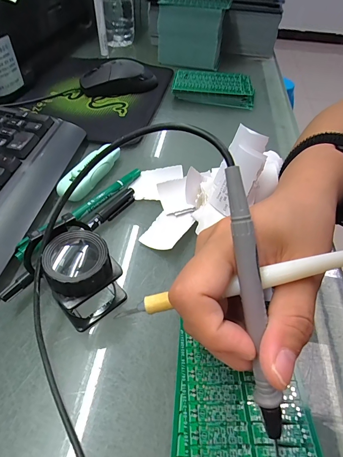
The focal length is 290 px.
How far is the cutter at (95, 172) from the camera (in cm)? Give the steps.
Edge pixels: (68, 200), (120, 149)
Physical span across the view ≈ 7.3 cm
Span in pixels = √((120 − 68)² + (200 − 149)²) = 73 px
Distance = focal length × physical span / span in pixels = 290 × 7.3 / 73 = 29.0 cm
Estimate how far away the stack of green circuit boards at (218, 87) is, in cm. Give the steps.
Edge pixels: (172, 83), (254, 92)
Physical span across the view ≈ 12.2 cm
Span in pixels = √((254 − 172)² + (92 − 83)²) = 82 px
Distance = focal length × physical span / span in pixels = 290 × 12.2 / 82 = 43.1 cm
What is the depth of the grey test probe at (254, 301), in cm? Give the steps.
Edge pixels: (236, 165), (273, 440)
Physical span across the view ≈ 12.5 cm
Span in pixels = √((273 − 236)² + (440 − 165)²) = 277 px
Distance = focal length × physical span / span in pixels = 290 × 12.5 / 277 = 13.1 cm
